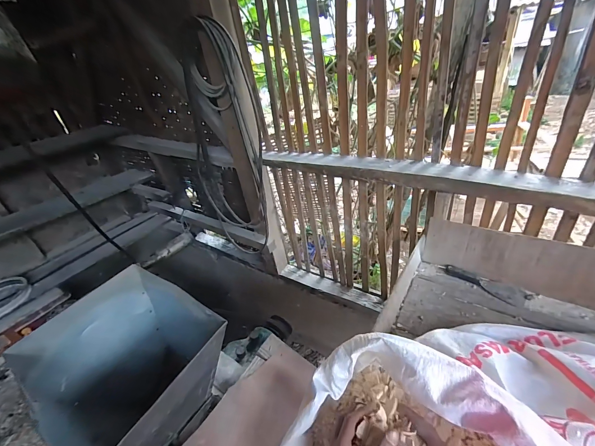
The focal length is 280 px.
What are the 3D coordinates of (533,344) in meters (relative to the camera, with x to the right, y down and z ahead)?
(0.451, 0.231, 0.537)

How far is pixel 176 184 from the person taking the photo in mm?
1549

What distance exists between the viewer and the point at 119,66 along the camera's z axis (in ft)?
3.882

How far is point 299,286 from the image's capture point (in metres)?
1.406

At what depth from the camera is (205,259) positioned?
1.736 m

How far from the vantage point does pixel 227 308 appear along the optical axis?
6.092 ft

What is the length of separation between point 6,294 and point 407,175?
1.880 m

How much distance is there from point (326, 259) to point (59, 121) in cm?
159.2

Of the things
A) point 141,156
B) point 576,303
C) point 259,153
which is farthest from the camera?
point 141,156

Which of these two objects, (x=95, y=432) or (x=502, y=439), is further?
(x=95, y=432)

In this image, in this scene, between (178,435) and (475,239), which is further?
(475,239)

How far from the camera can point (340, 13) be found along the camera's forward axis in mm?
701

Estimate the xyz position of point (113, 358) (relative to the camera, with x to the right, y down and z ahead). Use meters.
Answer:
(-0.339, 0.250, 0.524)

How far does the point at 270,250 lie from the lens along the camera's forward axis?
4.116 feet

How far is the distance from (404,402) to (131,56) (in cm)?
141.0

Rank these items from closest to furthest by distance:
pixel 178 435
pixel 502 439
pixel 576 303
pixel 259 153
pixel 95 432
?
pixel 502 439 → pixel 95 432 → pixel 178 435 → pixel 576 303 → pixel 259 153

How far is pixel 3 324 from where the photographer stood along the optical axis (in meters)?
1.317

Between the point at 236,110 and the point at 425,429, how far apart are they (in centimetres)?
90.2

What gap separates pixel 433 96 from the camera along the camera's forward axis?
71.1cm

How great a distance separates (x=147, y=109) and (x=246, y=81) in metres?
0.658

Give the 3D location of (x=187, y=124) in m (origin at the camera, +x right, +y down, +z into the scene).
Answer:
(-0.501, -0.448, 1.279)

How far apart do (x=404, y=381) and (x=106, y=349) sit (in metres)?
0.511
